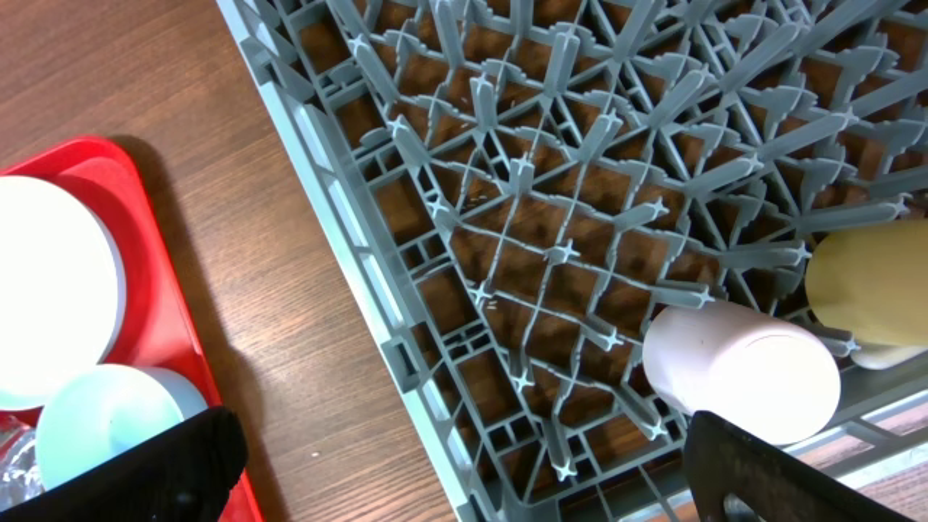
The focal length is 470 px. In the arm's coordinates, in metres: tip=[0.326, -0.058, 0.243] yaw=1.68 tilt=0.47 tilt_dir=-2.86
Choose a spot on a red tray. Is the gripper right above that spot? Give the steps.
Red tray: pixel (84, 166)
Spot straight below the gripper: (488, 320)
Error right in the picture ≈ -0.333 m
Error up in the picture ≈ 0.118 m
Picture right, in the arm's axes = (cos(yaw), sin(yaw)) = (cos(1.68), sin(1.68)) = (-0.109, 0.994)
Picture up, in the arm's axes = (-sin(yaw), cos(yaw)) = (-0.994, -0.109)
Move = error right × picture right + error up × picture up = -0.333 × (-0.109, 0.994) + 0.118 × (-0.994, -0.109) = (-0.081, -0.344) m
Goal = tip + move = (0.326, -0.058) + (-0.081, -0.344) = (0.245, -0.402) m
Distance to move = √((-0.081)² + (-0.344)²) = 0.353 m
Lined up (within 0.02 m)? 0.353 ≥ 0.02, so no
